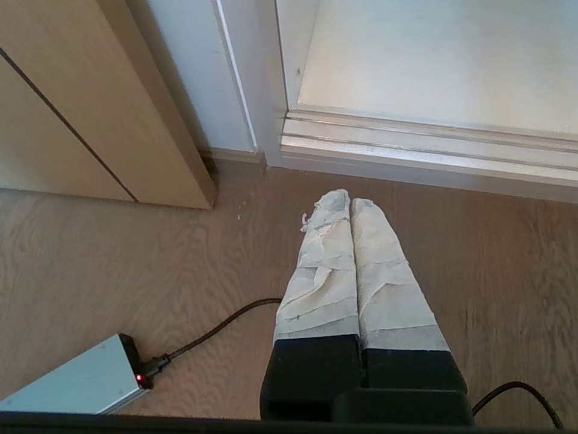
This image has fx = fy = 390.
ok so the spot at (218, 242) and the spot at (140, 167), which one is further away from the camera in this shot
the spot at (218, 242)

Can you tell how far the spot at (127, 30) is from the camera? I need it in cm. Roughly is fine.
approximately 43 centimetres

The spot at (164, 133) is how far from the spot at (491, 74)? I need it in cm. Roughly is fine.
approximately 69 centimetres

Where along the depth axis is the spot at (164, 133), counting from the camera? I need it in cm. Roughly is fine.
approximately 56 centimetres

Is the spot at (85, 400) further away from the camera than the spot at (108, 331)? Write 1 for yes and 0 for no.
0

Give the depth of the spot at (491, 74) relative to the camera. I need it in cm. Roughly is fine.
approximately 81 centimetres

